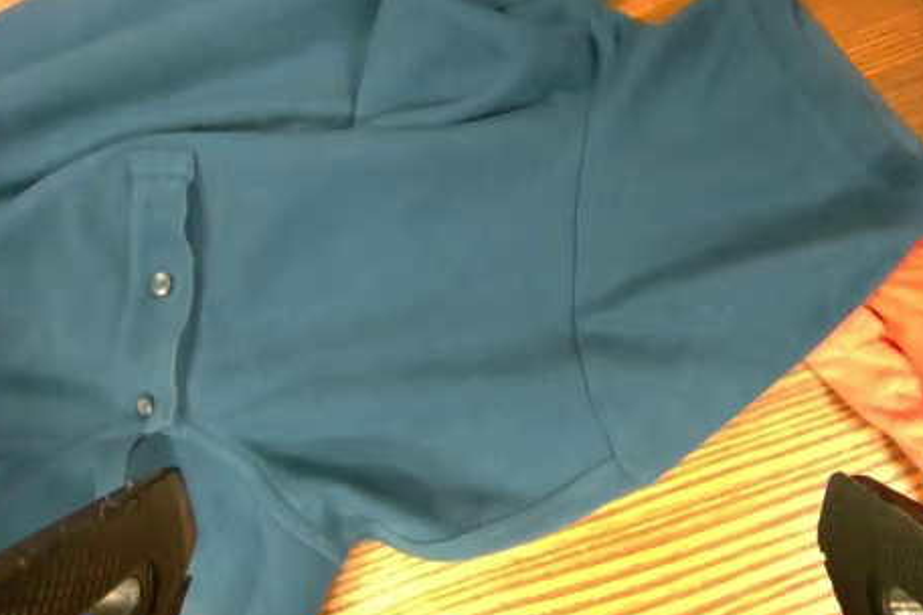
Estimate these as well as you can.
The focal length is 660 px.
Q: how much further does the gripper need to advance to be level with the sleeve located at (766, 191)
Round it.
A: 22 centimeters
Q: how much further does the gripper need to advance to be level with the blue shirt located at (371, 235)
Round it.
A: 22 centimeters
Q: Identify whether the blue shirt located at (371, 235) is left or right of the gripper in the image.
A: left
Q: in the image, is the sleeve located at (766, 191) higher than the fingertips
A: yes
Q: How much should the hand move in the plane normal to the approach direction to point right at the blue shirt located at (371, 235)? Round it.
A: 7 centimeters to the left; 5 centimeters down
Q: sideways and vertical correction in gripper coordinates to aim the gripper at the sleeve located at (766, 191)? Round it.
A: 11 centimeters to the right; 3 centimeters down
